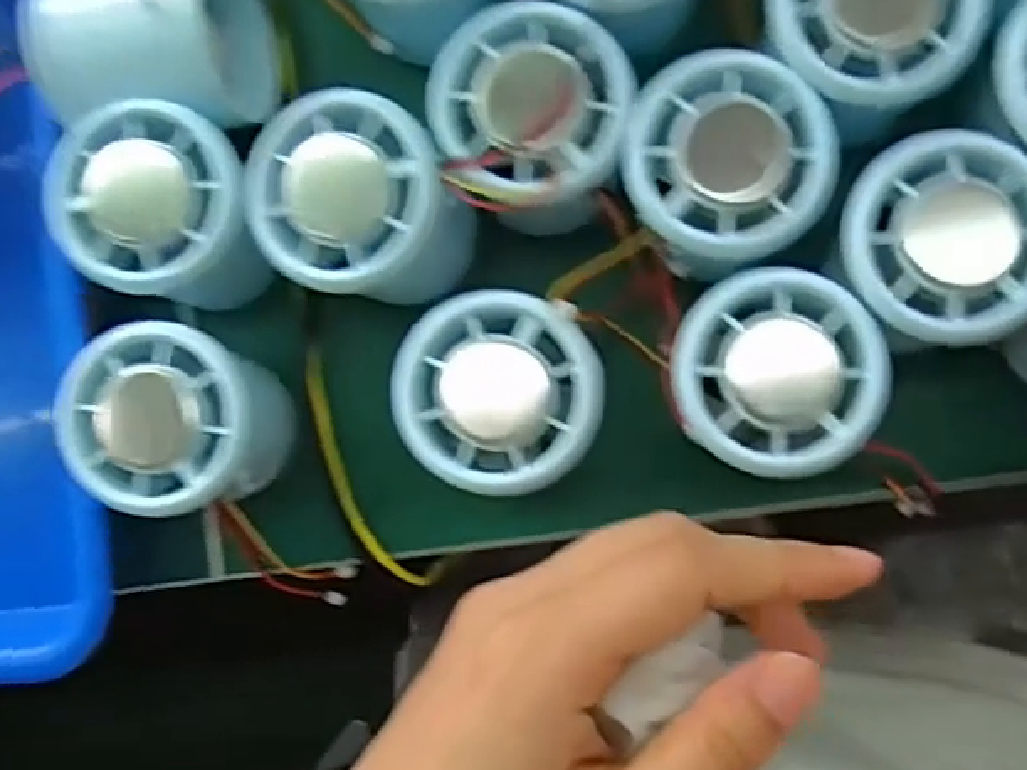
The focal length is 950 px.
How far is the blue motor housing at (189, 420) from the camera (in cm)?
30.7
